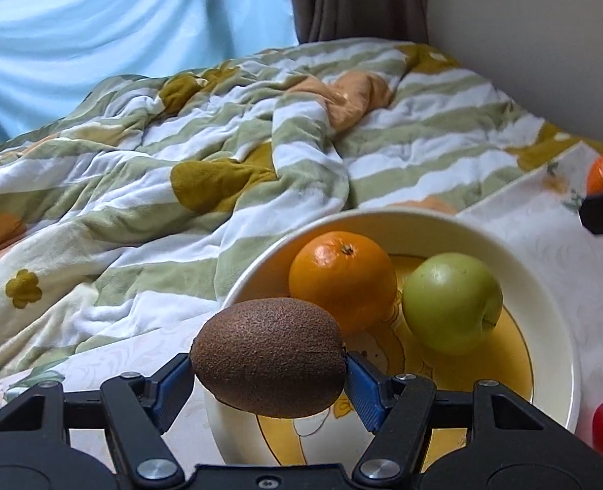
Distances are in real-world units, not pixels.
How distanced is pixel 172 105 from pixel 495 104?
753 mm

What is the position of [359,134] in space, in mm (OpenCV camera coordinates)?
(112, -214, 702)

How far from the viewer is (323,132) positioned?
64.8 cm

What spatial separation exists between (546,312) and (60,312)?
578mm

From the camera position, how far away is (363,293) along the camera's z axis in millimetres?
187

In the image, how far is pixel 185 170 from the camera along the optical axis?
572mm

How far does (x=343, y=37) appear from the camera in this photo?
116.5 centimetres

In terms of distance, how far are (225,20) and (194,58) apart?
177mm

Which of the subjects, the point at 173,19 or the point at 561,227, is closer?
the point at 561,227

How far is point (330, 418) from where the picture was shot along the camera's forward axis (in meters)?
0.180

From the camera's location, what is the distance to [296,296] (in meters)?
0.195

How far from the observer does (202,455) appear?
175 millimetres

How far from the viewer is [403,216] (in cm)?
23.4

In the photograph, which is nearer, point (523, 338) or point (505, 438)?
point (505, 438)

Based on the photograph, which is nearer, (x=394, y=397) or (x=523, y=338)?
(x=394, y=397)

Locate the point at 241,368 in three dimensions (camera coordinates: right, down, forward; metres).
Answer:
(-0.020, 0.041, 0.119)

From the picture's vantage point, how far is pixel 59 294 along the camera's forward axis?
49.3cm

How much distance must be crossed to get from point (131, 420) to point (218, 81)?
0.921 meters

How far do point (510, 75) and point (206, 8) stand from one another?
0.982 metres

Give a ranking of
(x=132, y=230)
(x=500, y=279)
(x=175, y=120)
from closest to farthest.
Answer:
(x=500, y=279) < (x=132, y=230) < (x=175, y=120)

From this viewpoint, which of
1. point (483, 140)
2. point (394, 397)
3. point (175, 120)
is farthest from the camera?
point (175, 120)

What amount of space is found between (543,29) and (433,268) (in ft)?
2.994

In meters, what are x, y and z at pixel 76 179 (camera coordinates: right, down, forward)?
(-0.441, -0.138, 0.647)
